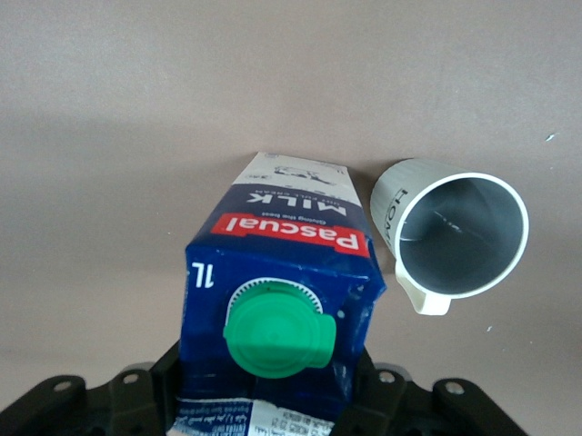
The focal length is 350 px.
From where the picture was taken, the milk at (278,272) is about 110 mm away.
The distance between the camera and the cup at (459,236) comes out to 281 mm.
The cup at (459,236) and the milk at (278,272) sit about 220 mm from each other.
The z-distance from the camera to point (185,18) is 271 mm.
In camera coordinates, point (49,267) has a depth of 333 mm.
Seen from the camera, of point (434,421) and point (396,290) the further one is point (396,290).
